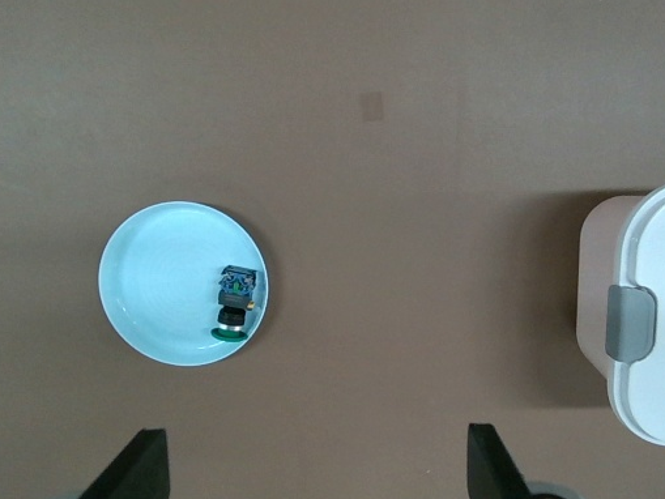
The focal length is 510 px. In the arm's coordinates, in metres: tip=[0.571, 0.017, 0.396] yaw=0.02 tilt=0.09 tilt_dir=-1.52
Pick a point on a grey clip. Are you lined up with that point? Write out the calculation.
Grey clip: at (631, 306)
Where the gripper would land: (342, 236)
Error right in the picture ≈ 0.241 m
Error up in the picture ≈ -0.039 m
Picture right, in the arm's axes = (cos(yaw), sin(yaw)) = (cos(0.02), sin(0.02)) = (1.000, 0.020)
Picture up, in the arm's axes = (-sin(yaw), cos(yaw)) = (-0.020, 1.000)
Move = error right * picture right + error up * picture up = 0.241 * (1.000, 0.020) + (-0.039) * (-0.020, 1.000) = (0.242, -0.034) m
Target = tip + move = (0.571, 0.017) + (0.242, -0.034) = (0.813, -0.017) m
Distance to move = sqrt(0.242^2 + (-0.034)^2) = 0.244 m
Lined up (within 0.02 m)? 0.244 >= 0.02, so no
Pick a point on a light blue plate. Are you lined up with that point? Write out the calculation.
Light blue plate: at (167, 256)
Where the gripper would land: (342, 236)
Error right in the picture ≈ -0.195 m
Error up in the picture ≈ -0.018 m
Picture right, in the arm's axes = (cos(yaw), sin(yaw)) = (cos(0.02), sin(0.02)) = (1.000, 0.020)
Picture up, in the arm's axes = (-sin(yaw), cos(yaw)) = (-0.020, 1.000)
Move = error right * picture right + error up * picture up = -0.195 * (1.000, 0.020) + (-0.018) * (-0.020, 1.000) = (-0.195, -0.022) m
Target = tip + move = (0.571, 0.017) + (-0.195, -0.022) = (0.376, -0.005) m
Distance to move = sqrt((-0.195)^2 + (-0.022)^2) = 0.196 m
Lined up (within 0.02 m)? 0.196 >= 0.02, so no
